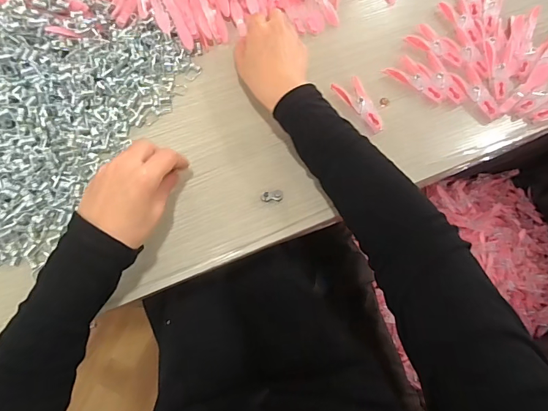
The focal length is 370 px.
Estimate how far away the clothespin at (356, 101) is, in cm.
45.2
